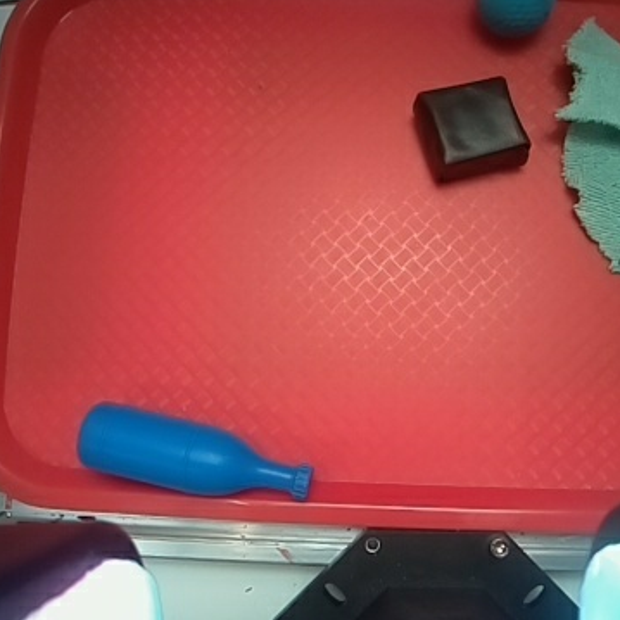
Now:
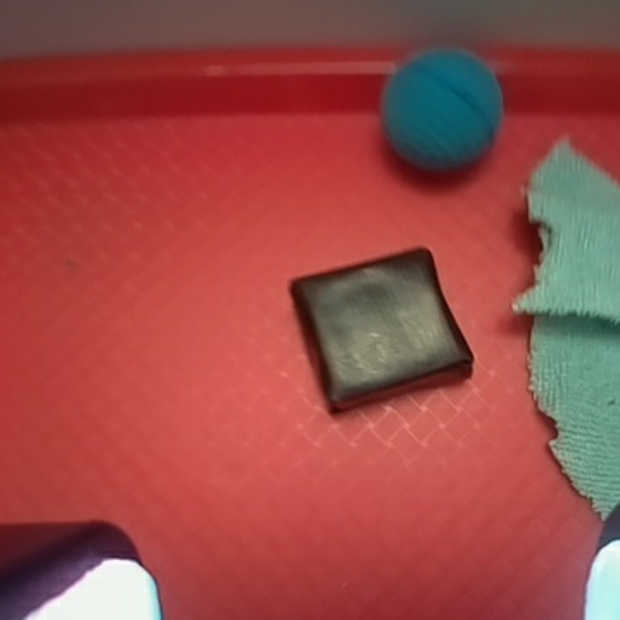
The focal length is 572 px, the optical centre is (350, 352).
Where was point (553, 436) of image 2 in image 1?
[576, 201]
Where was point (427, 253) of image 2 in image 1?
[503, 80]
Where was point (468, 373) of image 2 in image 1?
[524, 161]
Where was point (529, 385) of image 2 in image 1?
[562, 173]
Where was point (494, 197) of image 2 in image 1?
[544, 56]
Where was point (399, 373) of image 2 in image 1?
[485, 149]
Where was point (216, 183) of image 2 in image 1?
[359, 38]
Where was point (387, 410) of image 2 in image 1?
[472, 184]
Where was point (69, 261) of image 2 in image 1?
[261, 84]
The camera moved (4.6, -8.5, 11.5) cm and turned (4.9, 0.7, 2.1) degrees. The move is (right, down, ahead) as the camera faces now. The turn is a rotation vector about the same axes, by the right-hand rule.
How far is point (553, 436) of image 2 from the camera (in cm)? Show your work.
Match in image 1: (576, 201)
Lens distortion: small
With the camera's turn undone = (576, 201) rotated by (-4.9, -0.7, -2.1) degrees = (559, 245)
Parallax in y = 245 - 436 = -191 px
Pixels from centre = 245 - 352 = -107 px
Depth = (focal length * move down - pixels from centre * move ahead) / parallax = (572 * (-8.5) - (-107) * 11.5) / (-191) = (-4862 - (-1230.5)) / (-191) = -3631.5 / (-191) = 19.0 cm
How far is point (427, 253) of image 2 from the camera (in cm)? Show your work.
Match in image 1: (503, 80)
Lens distortion: small
With the camera's turn undone = (503, 80) rotated by (-4.9, -0.7, -2.1) degrees = (481, 133)
Parallax in y = 133 - 253 = -120 px
Pixels from centre = 133 - 352 = -219 px
Depth = (focal length * move down - pixels from centre * move ahead) / parallax = (572 * (-8.5) - (-219) * 11.5) / (-120) = (-4862 - (-2518.5)) / (-120) = -2343.5 / (-120) = 19.5 cm
